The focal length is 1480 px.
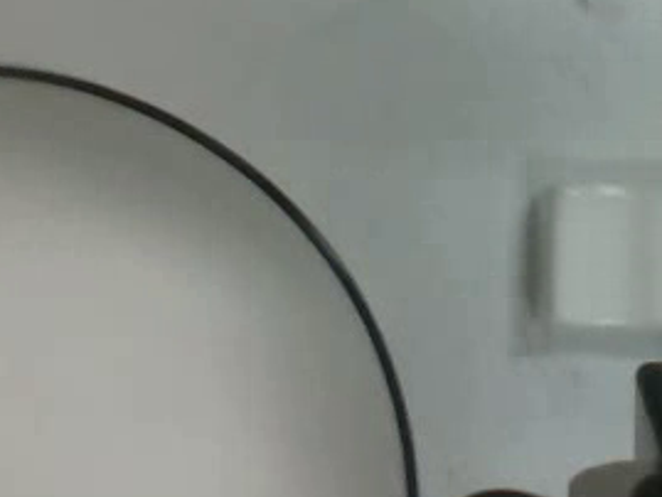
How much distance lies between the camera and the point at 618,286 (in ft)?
0.987

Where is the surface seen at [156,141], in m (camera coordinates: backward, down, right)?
(-0.317, -0.023, -0.036)

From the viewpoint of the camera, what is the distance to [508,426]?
0.315 m

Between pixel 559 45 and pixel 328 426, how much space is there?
96mm

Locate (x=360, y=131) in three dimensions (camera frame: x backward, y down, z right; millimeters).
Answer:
(-321, -25, 6)

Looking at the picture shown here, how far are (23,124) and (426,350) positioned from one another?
0.097m

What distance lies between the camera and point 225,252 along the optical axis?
1.042ft

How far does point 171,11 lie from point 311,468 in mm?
103

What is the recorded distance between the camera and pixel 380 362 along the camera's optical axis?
11.84 inches

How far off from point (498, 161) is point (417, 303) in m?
0.036

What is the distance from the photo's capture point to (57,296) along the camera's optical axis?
1.049 feet

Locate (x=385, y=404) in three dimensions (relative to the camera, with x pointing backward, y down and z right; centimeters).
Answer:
(-31.4, 3.3, 1.1)

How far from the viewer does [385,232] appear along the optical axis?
0.320 meters

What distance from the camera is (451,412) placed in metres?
0.316

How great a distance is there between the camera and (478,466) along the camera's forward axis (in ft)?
1.034

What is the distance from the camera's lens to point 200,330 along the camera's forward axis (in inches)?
12.50
